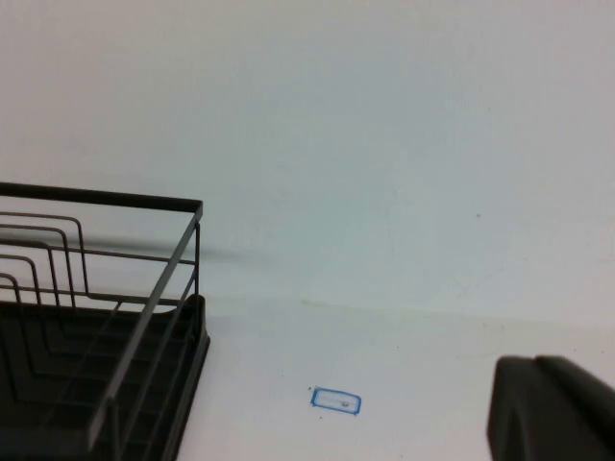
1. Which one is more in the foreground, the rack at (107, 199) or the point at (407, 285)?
the rack at (107, 199)
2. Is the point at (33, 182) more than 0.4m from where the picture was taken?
yes
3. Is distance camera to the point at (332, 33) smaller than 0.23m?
no
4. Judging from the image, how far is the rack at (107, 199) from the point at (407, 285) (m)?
0.314m
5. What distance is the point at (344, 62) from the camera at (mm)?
526mm
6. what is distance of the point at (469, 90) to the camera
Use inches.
20.8in
